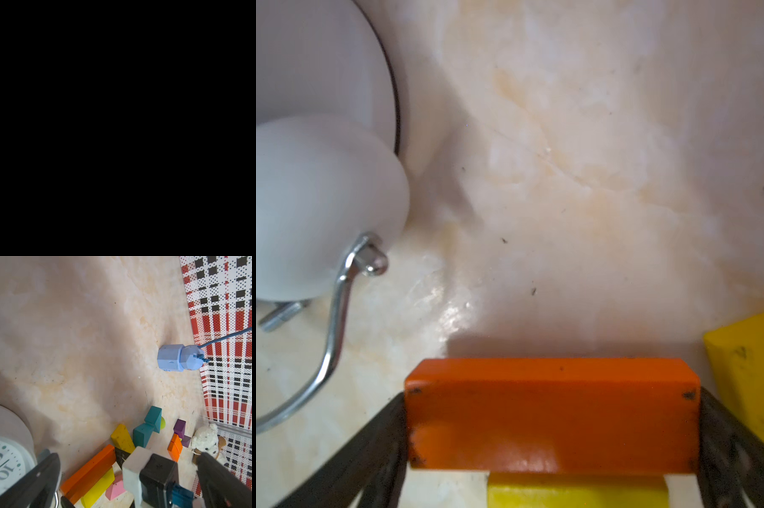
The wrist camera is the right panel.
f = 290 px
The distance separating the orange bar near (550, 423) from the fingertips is 1 centimetre.
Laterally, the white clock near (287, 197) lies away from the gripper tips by 5 centimetres left.
